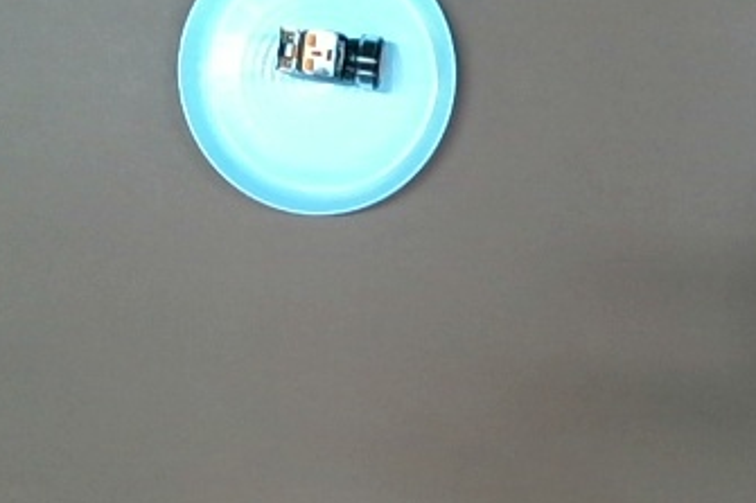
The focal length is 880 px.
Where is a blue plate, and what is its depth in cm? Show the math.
Position in the image: (303, 145)
Edges: (179, 72), (454, 72)
Apparent span = 454 - 179 = 275 px
True span ≈ 18.4 cm
Depth = focal length × true span / apparent span = 880 × 18.4 / 275 = 58.9 cm
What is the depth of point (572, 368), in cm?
62.3
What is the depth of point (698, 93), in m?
0.590
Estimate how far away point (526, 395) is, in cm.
62.7
